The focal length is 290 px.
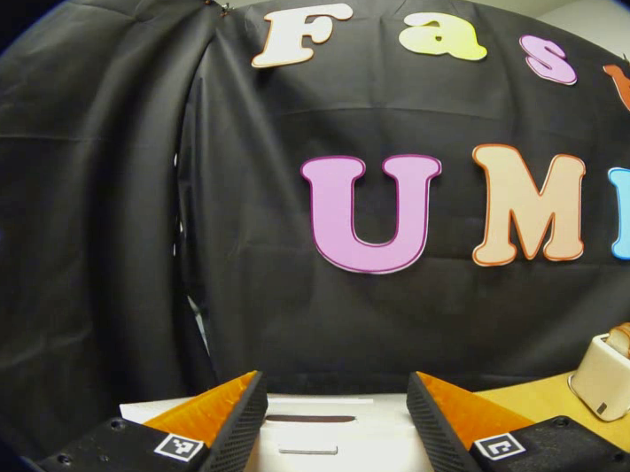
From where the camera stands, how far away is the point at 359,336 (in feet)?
1.990

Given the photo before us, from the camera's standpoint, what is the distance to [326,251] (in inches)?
24.97

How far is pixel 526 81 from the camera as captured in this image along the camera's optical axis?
466 mm

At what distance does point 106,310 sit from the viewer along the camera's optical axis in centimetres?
44.7

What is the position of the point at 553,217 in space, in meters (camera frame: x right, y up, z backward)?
(0.552, 0.062, -0.490)

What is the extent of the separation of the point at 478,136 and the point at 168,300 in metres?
0.830

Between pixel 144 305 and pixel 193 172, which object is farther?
pixel 193 172

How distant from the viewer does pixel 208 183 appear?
25.09 inches

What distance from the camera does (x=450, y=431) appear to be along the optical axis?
0.074 m

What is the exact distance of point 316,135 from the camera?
2.118ft

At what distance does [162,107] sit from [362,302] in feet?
2.356

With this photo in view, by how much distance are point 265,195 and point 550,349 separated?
0.853 m

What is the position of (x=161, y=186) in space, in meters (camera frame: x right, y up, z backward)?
(-0.353, 0.134, -0.577)

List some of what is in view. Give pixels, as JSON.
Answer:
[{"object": "half-lowered lid", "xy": [338, 449]}]

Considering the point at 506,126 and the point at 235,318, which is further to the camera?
the point at 235,318

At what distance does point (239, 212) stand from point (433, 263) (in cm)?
46.7

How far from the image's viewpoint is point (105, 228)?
46.2 cm
